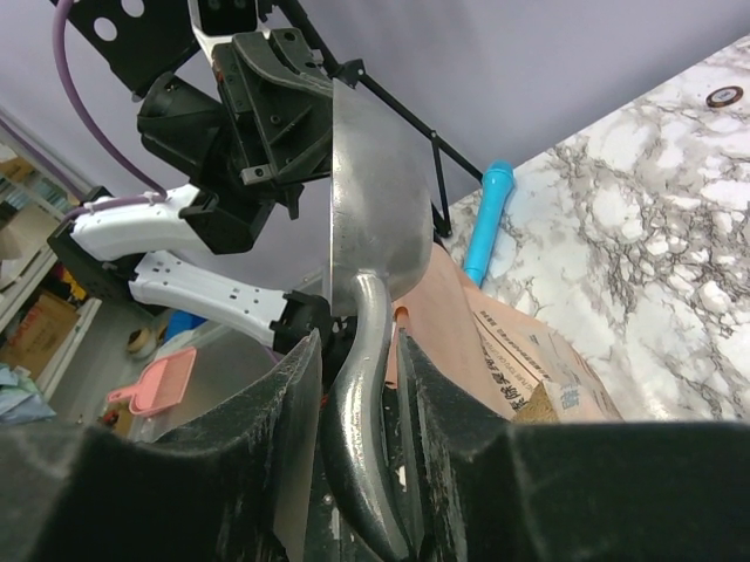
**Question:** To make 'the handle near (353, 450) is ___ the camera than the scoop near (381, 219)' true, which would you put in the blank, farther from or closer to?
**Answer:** closer to

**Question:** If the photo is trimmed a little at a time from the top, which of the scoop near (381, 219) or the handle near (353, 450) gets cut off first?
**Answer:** the scoop

